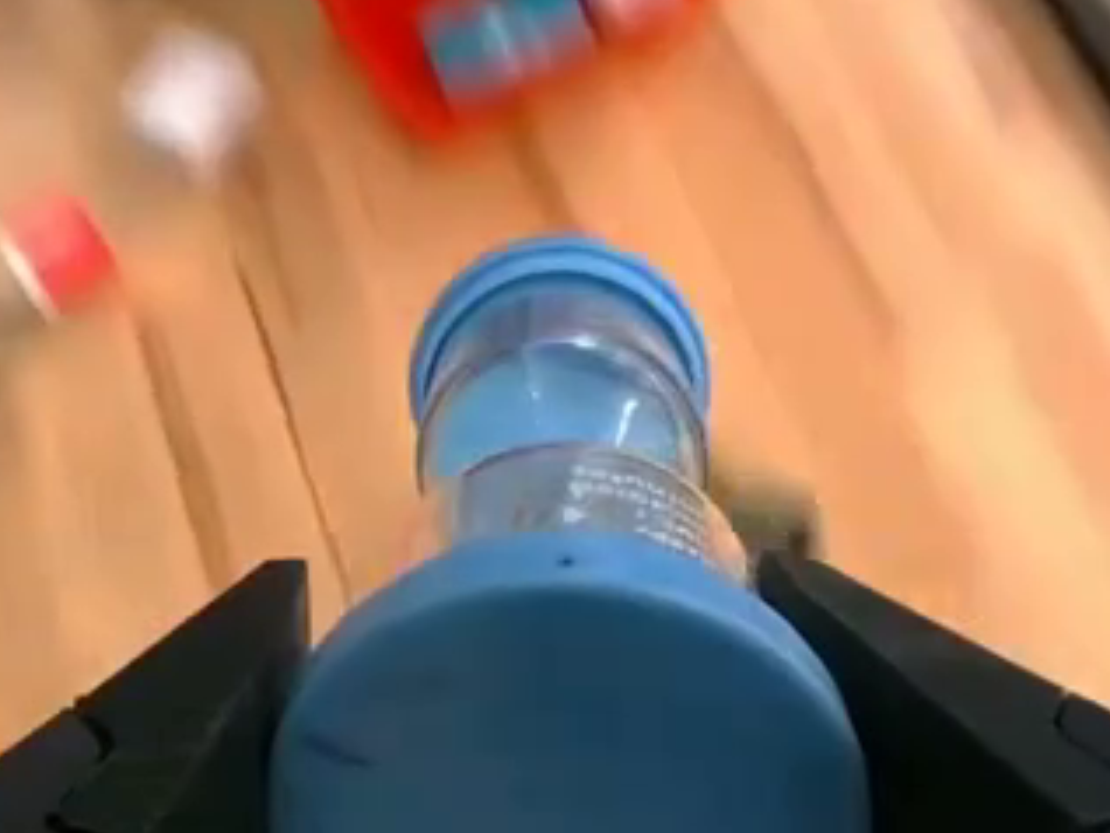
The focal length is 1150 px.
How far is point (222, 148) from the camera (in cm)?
45.3
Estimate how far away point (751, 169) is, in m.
0.459
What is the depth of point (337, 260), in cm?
44.2
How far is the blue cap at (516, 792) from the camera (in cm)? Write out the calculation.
Actual span ≈ 4.1 cm
Edges: (274, 792), (863, 792)
Span in the image = 863 − 274 = 589 px
Depth = focal length × actual span ÷ span in the image = 1150 × 4.1 ÷ 589 = 8.0 cm
